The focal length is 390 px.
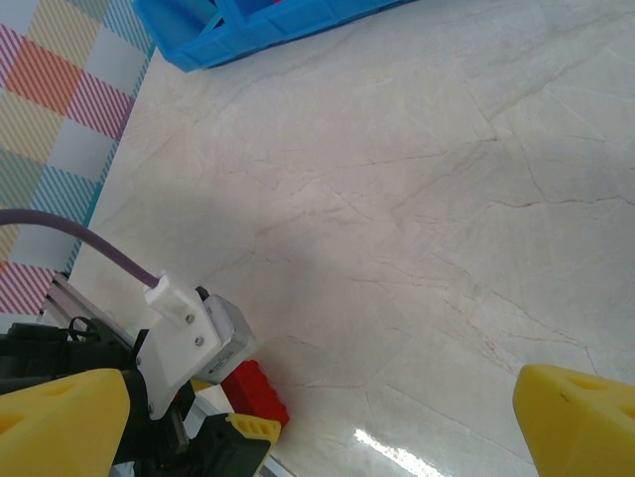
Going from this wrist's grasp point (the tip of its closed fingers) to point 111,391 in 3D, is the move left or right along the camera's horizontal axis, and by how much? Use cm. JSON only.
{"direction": "left", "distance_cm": 4.7}

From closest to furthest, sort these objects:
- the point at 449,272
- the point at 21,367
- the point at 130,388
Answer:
the point at 130,388 → the point at 449,272 → the point at 21,367

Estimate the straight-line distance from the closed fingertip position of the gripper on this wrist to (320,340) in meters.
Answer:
0.226

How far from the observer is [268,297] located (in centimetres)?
36.3

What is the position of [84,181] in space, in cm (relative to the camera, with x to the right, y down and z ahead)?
(-41.5, -10.7, 70.5)

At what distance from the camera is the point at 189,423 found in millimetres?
385

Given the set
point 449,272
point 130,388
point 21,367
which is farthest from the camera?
point 21,367

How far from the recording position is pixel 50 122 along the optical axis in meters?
0.648

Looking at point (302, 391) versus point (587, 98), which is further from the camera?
point (302, 391)

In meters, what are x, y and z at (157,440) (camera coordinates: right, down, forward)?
(-0.096, 0.124, 0.240)

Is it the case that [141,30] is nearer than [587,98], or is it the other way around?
[587,98]

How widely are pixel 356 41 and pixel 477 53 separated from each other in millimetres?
129

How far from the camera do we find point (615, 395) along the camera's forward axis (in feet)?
0.238

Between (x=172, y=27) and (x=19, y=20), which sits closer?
(x=172, y=27)

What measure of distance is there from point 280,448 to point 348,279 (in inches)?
5.77

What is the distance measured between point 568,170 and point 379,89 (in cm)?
17.2

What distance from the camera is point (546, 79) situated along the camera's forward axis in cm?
25.9

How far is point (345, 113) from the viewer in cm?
36.3

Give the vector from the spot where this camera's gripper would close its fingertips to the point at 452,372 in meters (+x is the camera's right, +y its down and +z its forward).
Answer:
(0.088, 0.049, 0.155)

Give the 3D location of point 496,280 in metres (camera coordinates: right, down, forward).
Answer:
(0.116, 0.026, 0.245)

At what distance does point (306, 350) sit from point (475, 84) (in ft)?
0.803

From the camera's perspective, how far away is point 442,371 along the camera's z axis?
25.2 cm

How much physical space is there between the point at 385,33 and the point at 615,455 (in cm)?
37.2

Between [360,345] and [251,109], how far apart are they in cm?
30.4

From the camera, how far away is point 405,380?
265 mm

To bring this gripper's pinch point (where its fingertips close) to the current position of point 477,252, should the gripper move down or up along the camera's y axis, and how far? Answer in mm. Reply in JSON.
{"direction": "up", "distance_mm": 27}

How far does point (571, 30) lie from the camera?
0.257m
